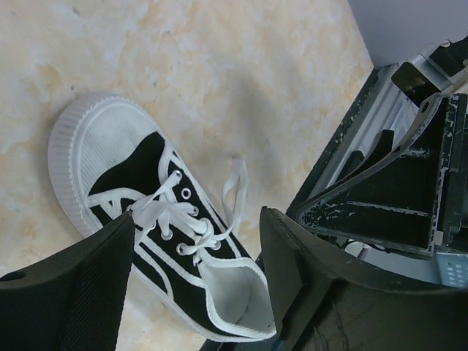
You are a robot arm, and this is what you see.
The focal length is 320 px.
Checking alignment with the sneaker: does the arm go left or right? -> left
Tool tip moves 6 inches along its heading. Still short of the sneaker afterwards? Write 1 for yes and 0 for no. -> 0
